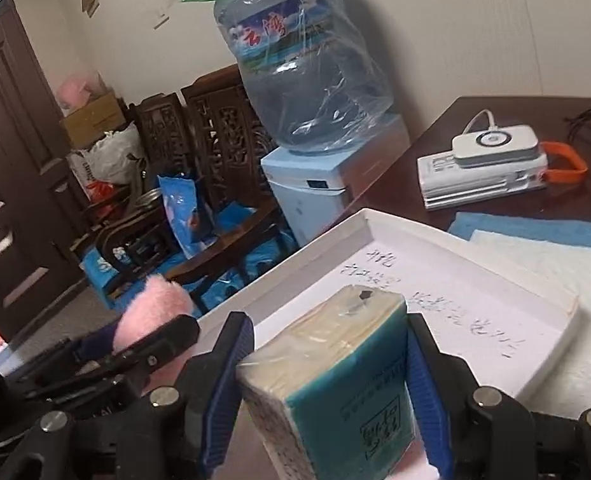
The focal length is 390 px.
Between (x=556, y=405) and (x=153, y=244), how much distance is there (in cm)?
148.7

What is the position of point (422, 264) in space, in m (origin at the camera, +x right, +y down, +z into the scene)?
(0.120, 0.024, 0.359)

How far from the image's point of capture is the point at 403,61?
77.3cm

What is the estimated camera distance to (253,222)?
3.344 feet

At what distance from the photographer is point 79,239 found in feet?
8.677

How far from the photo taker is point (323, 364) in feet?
0.296

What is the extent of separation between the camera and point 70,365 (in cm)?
21.6

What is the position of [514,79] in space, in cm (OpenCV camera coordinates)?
(41.2, -30.3, 61.2)

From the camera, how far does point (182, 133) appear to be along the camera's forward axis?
156.7 cm

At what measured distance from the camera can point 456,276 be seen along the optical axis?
0.325 metres

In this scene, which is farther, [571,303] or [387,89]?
[387,89]

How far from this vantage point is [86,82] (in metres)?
2.094

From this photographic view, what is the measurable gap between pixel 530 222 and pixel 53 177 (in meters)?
2.932

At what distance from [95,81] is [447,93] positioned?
2328 mm

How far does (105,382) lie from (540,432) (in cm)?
16.8

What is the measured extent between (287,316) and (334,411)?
0.292 metres

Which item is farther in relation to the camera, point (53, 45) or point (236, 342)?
point (53, 45)

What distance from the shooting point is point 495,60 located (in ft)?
2.024

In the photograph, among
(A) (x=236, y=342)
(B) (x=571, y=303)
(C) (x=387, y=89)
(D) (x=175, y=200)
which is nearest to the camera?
(A) (x=236, y=342)

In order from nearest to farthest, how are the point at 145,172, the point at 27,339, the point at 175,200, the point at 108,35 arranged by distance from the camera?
the point at 175,200 → the point at 145,172 → the point at 108,35 → the point at 27,339

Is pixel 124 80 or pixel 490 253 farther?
pixel 124 80

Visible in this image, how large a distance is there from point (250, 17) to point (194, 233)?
623 mm

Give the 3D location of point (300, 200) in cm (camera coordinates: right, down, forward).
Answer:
(1.1, -8.7, 86.5)
